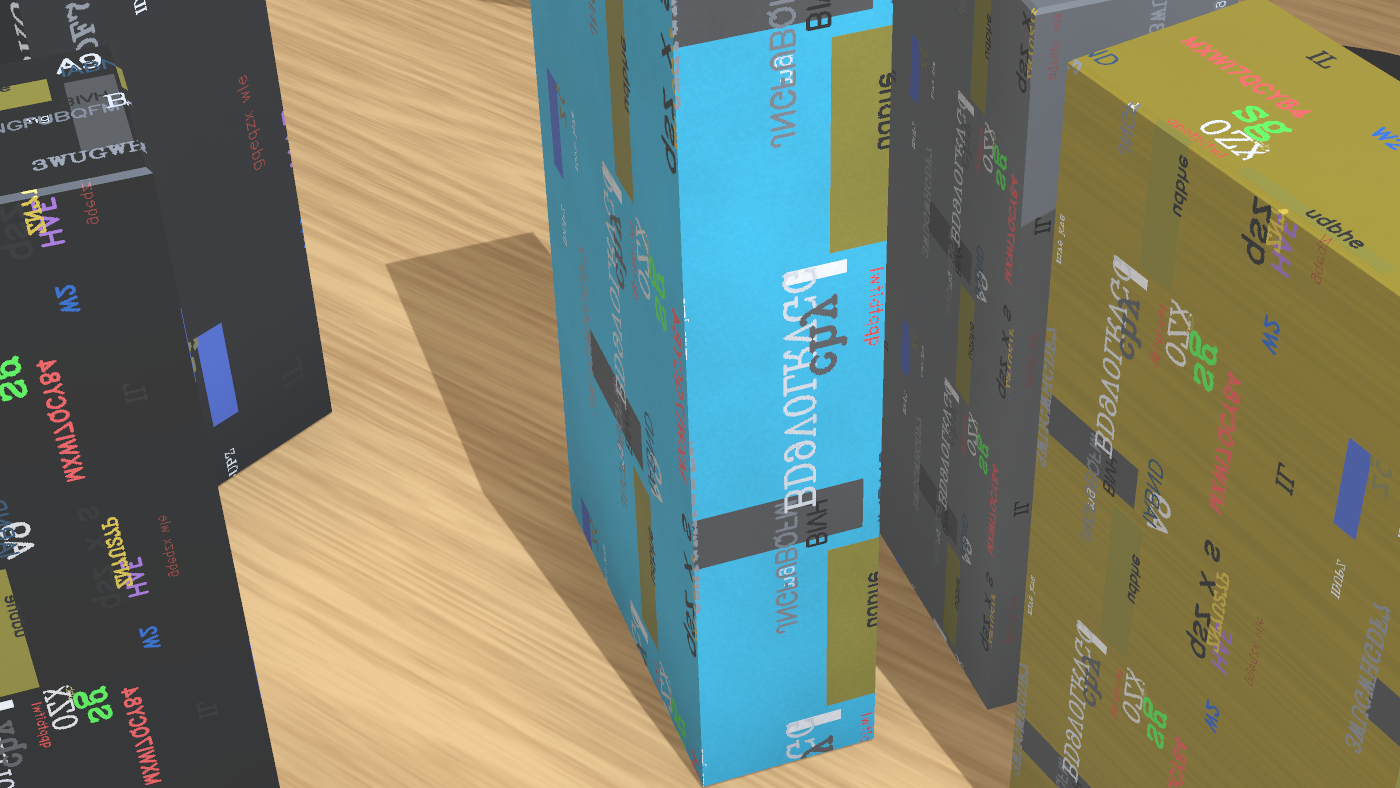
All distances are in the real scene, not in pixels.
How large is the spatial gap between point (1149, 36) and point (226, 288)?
24.6 cm

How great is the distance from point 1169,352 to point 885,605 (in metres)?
0.169

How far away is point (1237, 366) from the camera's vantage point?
342mm

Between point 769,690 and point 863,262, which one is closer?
point 863,262

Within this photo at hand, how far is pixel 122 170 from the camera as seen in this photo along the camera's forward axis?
33.7 cm

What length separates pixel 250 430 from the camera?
55.1 centimetres

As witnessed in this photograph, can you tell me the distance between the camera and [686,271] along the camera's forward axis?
15.48 inches

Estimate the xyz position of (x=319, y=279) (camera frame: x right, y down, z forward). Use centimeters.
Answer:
(-10.1, -3.0, 61.7)

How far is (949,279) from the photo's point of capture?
45.1 cm

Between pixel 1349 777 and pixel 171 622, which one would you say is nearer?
pixel 1349 777

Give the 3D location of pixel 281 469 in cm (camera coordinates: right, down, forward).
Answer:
(-10.0, 1.8, 55.6)

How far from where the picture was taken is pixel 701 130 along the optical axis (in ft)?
1.237

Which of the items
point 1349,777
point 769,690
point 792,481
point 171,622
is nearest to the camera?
point 1349,777

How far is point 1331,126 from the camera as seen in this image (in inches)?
13.23

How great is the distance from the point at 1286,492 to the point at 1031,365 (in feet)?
0.315

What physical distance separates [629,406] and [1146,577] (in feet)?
0.384

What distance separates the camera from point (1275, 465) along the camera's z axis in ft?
1.120

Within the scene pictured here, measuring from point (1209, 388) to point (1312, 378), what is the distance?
2.5cm

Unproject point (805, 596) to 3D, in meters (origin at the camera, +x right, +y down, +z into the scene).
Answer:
(0.020, 0.039, 0.449)

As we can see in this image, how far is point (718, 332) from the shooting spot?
403 mm

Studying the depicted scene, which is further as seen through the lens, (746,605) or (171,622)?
(746,605)

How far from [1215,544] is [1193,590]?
13 mm

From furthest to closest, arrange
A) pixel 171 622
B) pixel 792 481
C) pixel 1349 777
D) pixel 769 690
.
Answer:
pixel 769 690 > pixel 792 481 > pixel 171 622 > pixel 1349 777
